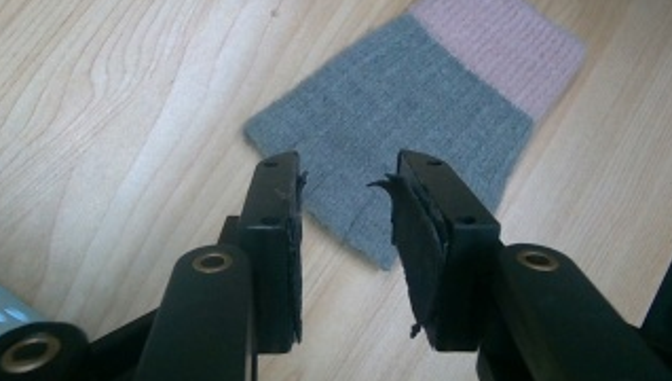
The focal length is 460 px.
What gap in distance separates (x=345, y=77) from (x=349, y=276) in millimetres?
96

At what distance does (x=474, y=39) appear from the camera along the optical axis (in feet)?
0.806

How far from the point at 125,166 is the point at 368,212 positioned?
11.2cm

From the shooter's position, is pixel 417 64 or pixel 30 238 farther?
pixel 417 64

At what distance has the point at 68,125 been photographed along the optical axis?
20.5cm

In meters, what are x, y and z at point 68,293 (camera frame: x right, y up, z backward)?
(-0.114, -0.044, -0.189)

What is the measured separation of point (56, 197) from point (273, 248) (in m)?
0.163

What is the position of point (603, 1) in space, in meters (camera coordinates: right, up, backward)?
(0.150, 0.106, -0.264)

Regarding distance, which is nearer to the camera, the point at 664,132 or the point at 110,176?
the point at 110,176

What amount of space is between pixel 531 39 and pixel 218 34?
0.165 meters

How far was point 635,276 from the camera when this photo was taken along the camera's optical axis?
22.9 cm

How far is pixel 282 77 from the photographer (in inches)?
8.88

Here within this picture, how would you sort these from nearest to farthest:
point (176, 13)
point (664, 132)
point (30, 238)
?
point (30, 238)
point (176, 13)
point (664, 132)

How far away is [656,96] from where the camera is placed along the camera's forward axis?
0.255 metres

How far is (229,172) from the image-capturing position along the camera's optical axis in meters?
0.211

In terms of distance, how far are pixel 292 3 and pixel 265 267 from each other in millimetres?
190

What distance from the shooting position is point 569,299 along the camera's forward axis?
0.066 m

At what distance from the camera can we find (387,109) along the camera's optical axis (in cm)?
22.5

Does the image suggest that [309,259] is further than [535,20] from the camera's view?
No

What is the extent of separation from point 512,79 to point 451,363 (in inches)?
5.74

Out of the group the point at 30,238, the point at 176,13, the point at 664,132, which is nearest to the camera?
the point at 30,238

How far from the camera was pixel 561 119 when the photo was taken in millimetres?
243

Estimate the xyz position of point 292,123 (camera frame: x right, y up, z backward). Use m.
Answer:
(-0.021, 0.031, -0.215)
